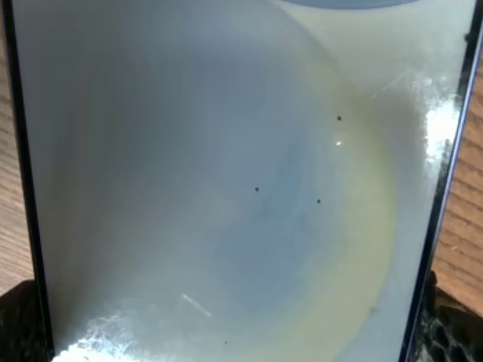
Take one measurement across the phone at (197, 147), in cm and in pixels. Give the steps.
Actual span ≈ 7.6 cm
Edge pixels: (18, 147), (456, 147)
Span in pixels = 456 − 18 = 438 px
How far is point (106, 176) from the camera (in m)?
0.077
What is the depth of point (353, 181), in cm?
7.8
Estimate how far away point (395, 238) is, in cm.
8.2
